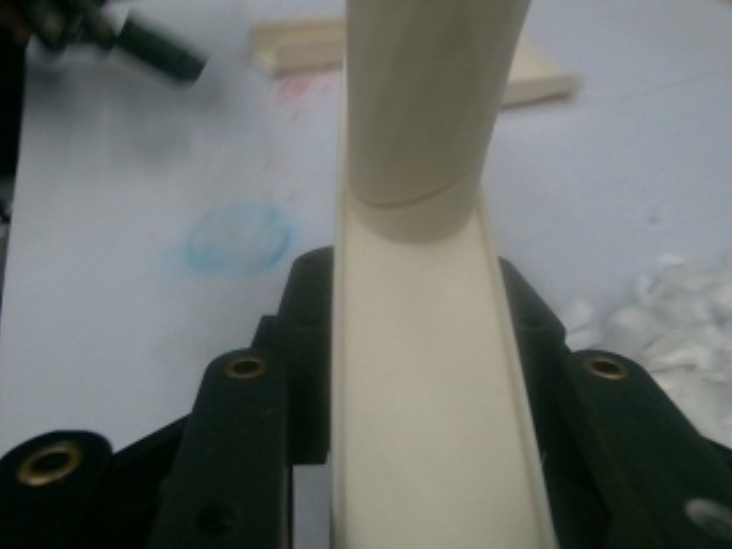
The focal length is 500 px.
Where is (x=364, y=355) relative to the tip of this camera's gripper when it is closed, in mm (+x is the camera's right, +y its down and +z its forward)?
(-7, 6, -34)

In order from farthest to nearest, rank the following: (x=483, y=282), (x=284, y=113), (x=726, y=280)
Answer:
(x=284, y=113) > (x=726, y=280) > (x=483, y=282)

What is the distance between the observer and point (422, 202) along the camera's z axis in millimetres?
90

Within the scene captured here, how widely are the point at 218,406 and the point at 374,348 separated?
1.02 inches

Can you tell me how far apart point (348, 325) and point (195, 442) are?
3.2cm

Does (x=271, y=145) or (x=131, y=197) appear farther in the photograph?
(x=271, y=145)

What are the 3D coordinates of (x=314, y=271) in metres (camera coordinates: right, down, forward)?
(-0.010, -0.001, 0.098)

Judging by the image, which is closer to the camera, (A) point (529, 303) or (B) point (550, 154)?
(A) point (529, 303)

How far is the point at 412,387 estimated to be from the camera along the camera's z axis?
75 mm

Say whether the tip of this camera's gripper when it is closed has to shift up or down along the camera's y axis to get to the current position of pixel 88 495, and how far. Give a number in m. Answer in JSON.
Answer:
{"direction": "down", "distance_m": 0.018}

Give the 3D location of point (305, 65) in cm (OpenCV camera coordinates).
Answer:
(-3.9, -13.5, 31.8)

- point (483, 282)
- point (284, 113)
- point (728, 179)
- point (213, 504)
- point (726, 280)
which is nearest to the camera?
point (213, 504)

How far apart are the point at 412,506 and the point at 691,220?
0.750ft

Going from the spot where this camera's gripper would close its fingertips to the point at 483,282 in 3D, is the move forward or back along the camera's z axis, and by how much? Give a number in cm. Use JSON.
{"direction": "back", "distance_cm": 2.6}

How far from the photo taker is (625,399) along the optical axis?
6.6 centimetres

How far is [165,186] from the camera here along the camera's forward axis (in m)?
0.26

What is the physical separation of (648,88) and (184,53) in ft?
0.88

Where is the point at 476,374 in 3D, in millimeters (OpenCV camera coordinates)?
(17, 15, 76)

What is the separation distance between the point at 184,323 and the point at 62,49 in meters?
0.14

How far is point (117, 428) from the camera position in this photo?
0.18 metres

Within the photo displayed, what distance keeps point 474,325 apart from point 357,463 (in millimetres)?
29

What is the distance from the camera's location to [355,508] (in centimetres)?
6.4

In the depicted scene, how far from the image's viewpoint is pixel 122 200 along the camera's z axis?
0.25 metres

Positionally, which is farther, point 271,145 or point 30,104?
point 30,104

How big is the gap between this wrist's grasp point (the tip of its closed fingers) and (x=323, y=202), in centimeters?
14.3

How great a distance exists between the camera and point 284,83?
314 mm

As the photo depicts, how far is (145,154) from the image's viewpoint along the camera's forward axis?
275 millimetres
